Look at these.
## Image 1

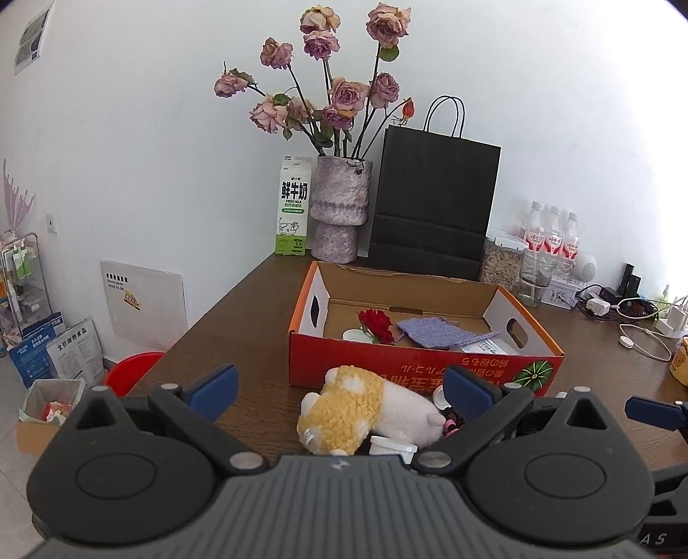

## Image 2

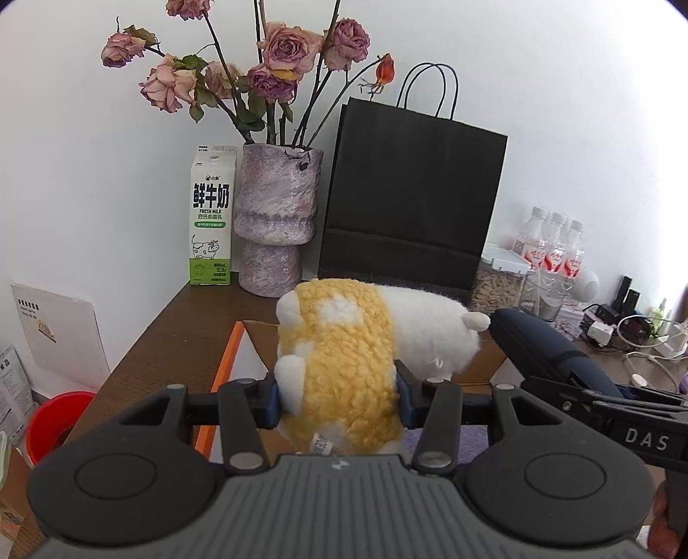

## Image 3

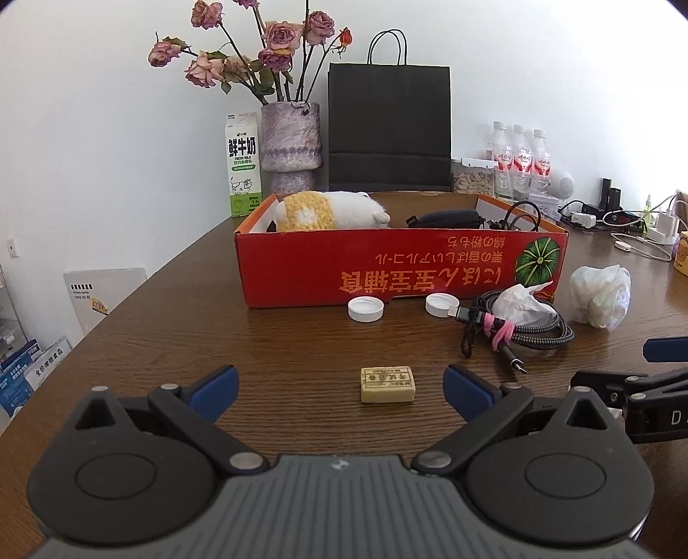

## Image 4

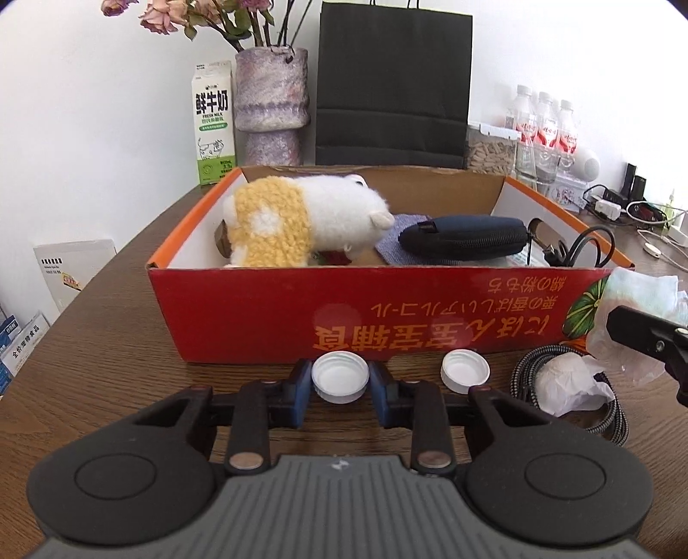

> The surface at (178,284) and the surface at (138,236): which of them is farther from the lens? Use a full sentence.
For the surface at (178,284) versus the surface at (138,236), the deeper object is the surface at (138,236).
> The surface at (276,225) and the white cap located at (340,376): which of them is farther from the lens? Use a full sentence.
Ranking the surface at (276,225) and the white cap located at (340,376) by depth, the farther comes out as the surface at (276,225).
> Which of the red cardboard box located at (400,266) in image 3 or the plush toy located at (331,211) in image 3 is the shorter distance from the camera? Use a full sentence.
Checking the red cardboard box located at (400,266) in image 3 against the plush toy located at (331,211) in image 3, the one with less depth is the red cardboard box.
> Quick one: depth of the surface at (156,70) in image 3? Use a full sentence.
From the lens, the surface at (156,70) in image 3 is about 606mm away.
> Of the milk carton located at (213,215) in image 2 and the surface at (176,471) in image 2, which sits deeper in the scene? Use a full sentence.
Of the milk carton located at (213,215) in image 2 and the surface at (176,471) in image 2, the one sitting further away is the milk carton located at (213,215) in image 2.
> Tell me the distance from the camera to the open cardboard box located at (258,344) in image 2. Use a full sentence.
The z-distance from the camera to the open cardboard box located at (258,344) in image 2 is 321mm.
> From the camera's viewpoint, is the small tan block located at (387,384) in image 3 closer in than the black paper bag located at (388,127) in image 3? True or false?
True.
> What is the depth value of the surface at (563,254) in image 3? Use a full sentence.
The surface at (563,254) in image 3 has a depth from the camera of 279mm.
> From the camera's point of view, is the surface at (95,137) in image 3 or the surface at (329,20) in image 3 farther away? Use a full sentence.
When the surface at (329,20) in image 3 and the surface at (95,137) in image 3 are compared by camera distance, the farther is the surface at (95,137) in image 3.
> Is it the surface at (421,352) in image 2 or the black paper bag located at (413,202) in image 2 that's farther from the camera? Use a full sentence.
Of the surface at (421,352) in image 2 and the black paper bag located at (413,202) in image 2, the more remote from the camera is the black paper bag located at (413,202) in image 2.
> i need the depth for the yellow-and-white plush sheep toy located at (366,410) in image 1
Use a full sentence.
The yellow-and-white plush sheep toy located at (366,410) in image 1 lies at roughly 257mm from the camera.
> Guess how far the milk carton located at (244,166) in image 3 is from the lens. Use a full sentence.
The scene depth at the milk carton located at (244,166) in image 3 is 638mm.
